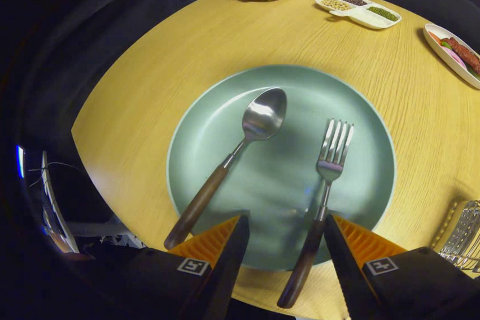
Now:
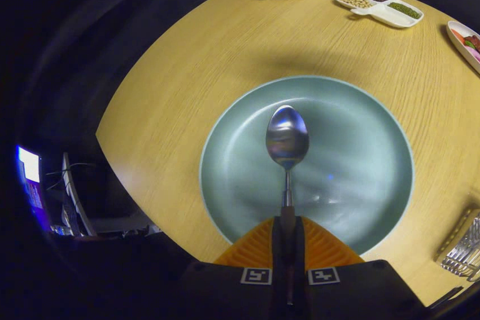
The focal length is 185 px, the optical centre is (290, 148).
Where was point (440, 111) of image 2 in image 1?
[417, 105]
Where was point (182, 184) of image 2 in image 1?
[150, 180]
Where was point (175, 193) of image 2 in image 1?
[143, 190]
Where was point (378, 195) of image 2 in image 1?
[359, 187]
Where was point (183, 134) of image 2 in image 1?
[154, 127]
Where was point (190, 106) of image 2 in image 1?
[164, 100]
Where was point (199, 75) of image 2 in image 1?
[175, 70]
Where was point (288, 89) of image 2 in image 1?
[265, 78]
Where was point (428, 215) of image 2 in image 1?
[413, 208]
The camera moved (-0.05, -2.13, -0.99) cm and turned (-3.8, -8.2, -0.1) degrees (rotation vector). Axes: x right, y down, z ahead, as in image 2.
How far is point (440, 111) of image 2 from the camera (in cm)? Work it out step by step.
Match in image 1: (417, 105)
Lens distortion: too large to triangulate
Estimated depth ≈ 17.2 cm
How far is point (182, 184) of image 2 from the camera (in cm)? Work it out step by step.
Match in image 1: (150, 180)
Lens distortion: too large to triangulate
Estimated depth ≈ 19.8 cm
